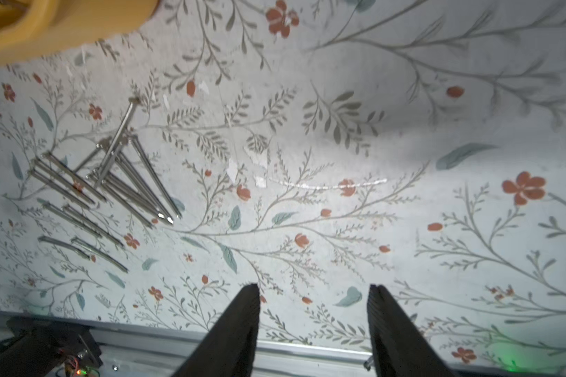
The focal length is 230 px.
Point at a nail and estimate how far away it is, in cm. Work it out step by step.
Position in the image: (49, 156)
Endpoints: (44, 153), (106, 199)
Size in pixels = √((106 − 44)² + (199 − 153)²) = 77 px
Real size ≈ 7.8 cm
Distance = focal length × real size ÷ size in pixels = 230 × 7.8 ÷ 77 = 23.3 cm
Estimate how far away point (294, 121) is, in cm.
15.7
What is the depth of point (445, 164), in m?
0.141
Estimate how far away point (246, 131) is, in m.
0.168
